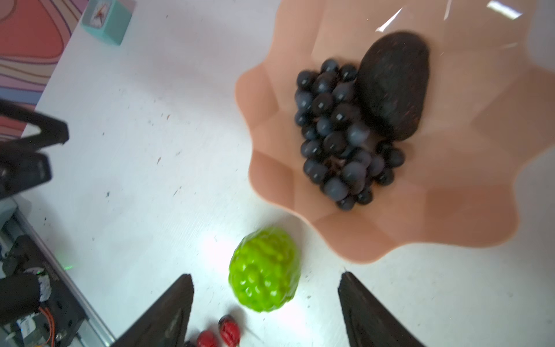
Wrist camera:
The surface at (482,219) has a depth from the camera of 14.5 centimetres.
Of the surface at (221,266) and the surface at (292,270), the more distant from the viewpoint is the surface at (221,266).
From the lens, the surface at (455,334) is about 18.2 centimetres away.
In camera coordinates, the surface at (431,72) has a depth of 19.1 centimetres.
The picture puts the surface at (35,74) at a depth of 41.8 centimetres.
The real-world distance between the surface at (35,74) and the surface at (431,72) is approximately 70.7 centimetres.
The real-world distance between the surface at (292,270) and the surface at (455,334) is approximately 16.3 centimetres.
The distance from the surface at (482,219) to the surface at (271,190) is 16.2 centimetres.
